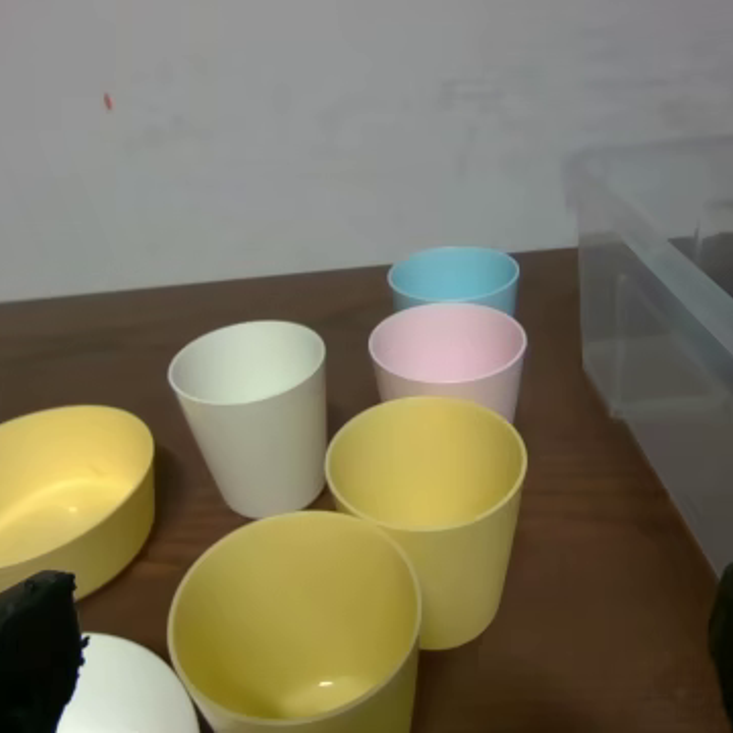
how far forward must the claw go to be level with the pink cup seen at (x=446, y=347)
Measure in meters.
0.255 meters.
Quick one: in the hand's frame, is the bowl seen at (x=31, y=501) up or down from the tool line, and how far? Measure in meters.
Down 0.158 meters.
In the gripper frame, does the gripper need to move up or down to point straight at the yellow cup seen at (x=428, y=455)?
Down.
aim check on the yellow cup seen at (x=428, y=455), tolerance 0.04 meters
Nope.
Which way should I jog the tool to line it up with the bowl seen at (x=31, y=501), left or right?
Left.
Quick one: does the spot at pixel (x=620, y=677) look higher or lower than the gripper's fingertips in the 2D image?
Lower.
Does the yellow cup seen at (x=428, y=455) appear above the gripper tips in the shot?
Yep.
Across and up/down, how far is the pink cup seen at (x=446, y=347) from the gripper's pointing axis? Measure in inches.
Right 1.4 inches / down 2.9 inches.
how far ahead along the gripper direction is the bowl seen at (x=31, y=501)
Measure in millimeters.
227 millimeters.
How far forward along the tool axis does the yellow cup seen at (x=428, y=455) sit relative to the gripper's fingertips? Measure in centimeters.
17.5 centimeters.
